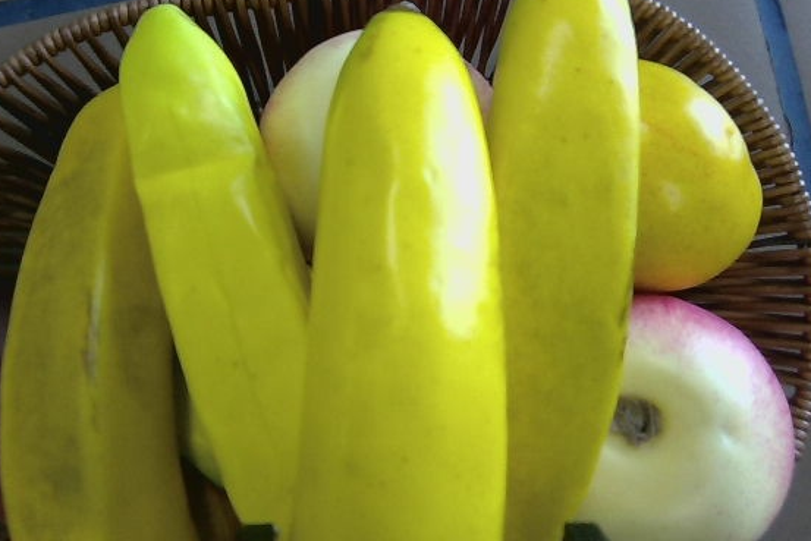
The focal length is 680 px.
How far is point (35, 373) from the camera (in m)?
0.166
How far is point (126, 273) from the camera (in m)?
0.172
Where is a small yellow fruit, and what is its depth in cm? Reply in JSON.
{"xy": [698, 182], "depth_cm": 18.5}
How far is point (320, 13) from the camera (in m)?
0.227
